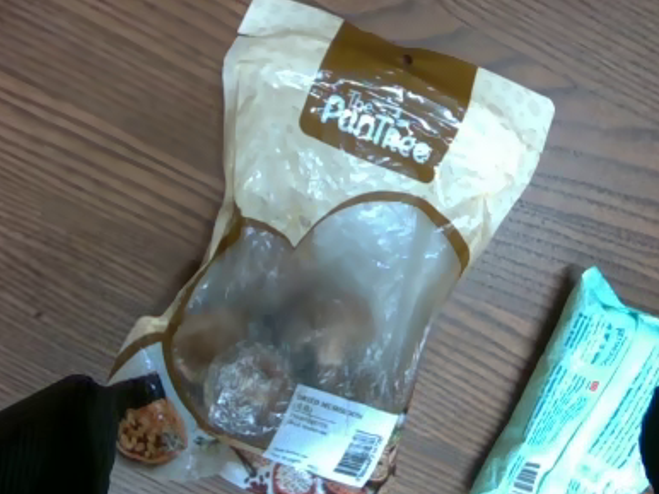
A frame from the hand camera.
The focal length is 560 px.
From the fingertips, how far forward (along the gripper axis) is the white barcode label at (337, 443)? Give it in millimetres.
99 mm from the fingertips.
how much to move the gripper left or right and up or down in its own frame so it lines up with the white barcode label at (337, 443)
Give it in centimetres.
The sideways and vertical offset from the gripper's axis to the white barcode label at (337, 443) is 1.5 cm left and 12.1 cm down.
